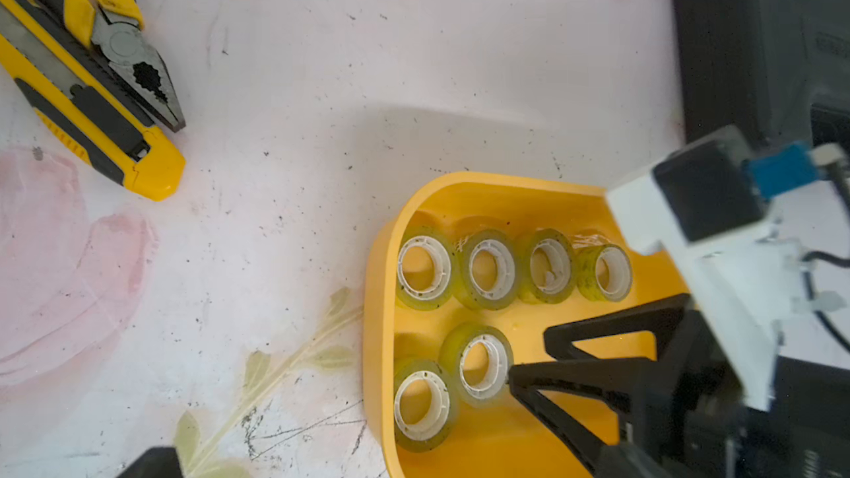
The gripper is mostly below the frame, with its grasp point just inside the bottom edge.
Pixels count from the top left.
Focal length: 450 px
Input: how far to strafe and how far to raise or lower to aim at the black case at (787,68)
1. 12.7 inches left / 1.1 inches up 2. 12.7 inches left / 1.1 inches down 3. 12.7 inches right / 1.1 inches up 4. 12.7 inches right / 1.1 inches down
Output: 3
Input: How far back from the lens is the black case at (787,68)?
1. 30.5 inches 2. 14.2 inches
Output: 2
